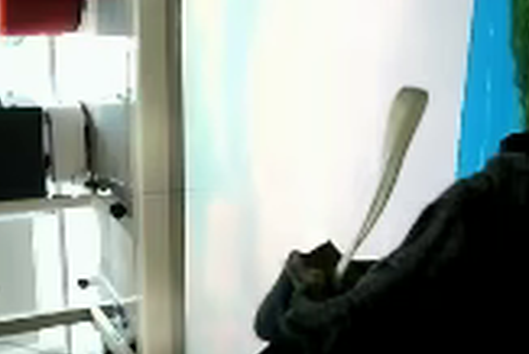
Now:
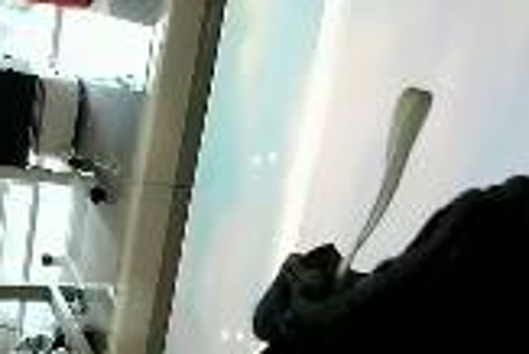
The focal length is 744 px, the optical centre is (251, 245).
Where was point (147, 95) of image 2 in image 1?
[135, 107]
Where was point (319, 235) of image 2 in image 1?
[289, 200]
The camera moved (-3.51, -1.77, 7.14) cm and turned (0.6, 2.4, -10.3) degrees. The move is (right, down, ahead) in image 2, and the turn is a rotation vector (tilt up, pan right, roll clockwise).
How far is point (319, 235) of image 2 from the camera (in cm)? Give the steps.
In image 1: (289, 200)
Lens distortion: small
Without the rotation = (289, 200) rotated by (-0.6, -2.4, 10.3) degrees = (265, 213)
Shift in x = 265 - 319 = -54 px
Pixels from centre = 265 - 251 = 14 px
Depth = (focal length × move right - pixels from centre × move ahead) / shift = (744 × (-3.51) - 14 × 7.14) / (-54) = (-2611.44 - 99.96) / (-54) = -2711.4 / (-54) = 50.2 cm
